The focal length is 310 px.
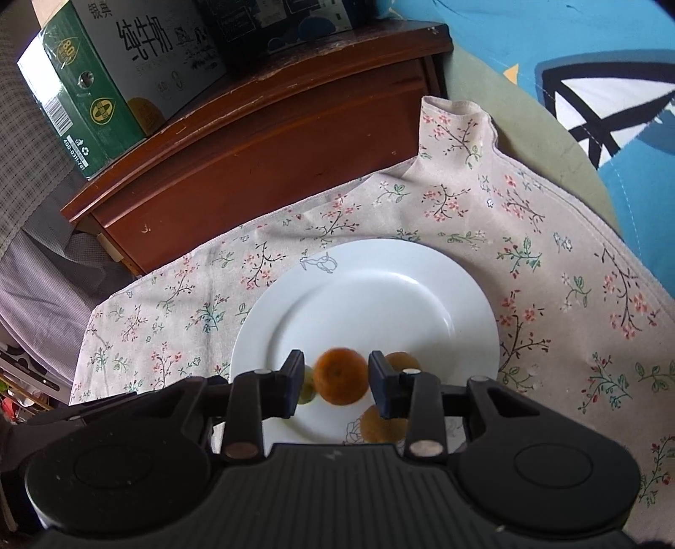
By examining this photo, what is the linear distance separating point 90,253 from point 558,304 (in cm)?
71.2

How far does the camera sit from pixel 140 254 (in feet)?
1.241

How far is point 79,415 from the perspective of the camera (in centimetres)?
12.8

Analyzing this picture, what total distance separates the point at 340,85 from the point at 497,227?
0.659ft

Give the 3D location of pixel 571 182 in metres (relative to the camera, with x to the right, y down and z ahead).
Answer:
(0.149, -0.063, 0.147)

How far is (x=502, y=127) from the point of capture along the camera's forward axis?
208 millimetres

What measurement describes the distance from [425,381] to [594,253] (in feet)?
0.479

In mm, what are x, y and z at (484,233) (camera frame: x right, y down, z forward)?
(137, -46, 259)

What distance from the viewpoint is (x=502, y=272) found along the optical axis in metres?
0.230

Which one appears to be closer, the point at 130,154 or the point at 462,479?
the point at 462,479

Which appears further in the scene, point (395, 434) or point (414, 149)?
point (414, 149)

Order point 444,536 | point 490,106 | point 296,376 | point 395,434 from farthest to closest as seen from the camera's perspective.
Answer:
point 490,106 > point 395,434 > point 296,376 > point 444,536

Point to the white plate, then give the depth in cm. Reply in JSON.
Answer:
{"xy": [380, 296], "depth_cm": 25.4}

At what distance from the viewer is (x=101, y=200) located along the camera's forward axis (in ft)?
0.950

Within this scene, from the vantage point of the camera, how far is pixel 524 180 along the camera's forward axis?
0.585ft

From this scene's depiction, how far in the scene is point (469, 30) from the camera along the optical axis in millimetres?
173

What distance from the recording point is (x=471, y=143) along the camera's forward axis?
0.836 feet

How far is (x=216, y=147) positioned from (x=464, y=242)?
26.2 centimetres

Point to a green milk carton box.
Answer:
(97, 80)
